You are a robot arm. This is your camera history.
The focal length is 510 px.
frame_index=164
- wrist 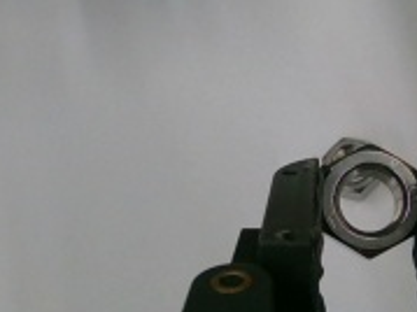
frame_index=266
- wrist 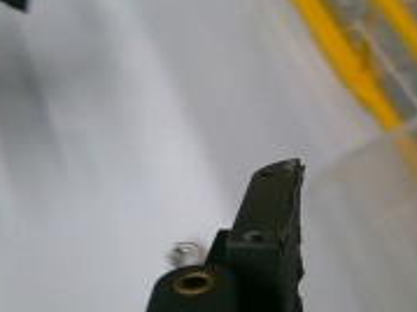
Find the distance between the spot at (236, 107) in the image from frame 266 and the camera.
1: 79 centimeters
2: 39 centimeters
2
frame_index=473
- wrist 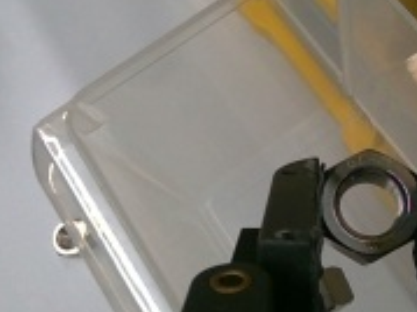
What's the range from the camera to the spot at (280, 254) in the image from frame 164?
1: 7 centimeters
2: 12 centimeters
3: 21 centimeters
1
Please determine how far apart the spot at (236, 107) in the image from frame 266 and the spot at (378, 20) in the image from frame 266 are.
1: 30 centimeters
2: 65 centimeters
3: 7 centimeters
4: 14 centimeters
4
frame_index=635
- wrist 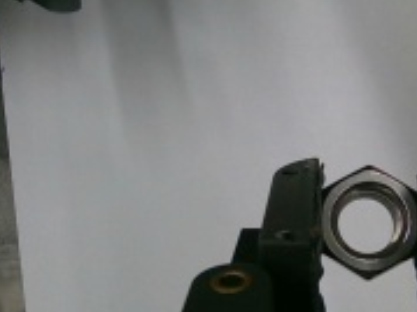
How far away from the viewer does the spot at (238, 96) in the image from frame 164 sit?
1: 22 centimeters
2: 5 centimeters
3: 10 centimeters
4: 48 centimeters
1
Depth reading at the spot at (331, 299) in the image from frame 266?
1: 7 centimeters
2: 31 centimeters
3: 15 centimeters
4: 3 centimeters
2
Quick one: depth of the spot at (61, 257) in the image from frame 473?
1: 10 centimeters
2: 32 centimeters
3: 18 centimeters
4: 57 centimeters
2
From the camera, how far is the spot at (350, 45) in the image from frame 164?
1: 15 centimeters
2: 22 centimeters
2
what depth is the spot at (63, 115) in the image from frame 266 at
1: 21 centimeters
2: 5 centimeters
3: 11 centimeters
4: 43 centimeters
4
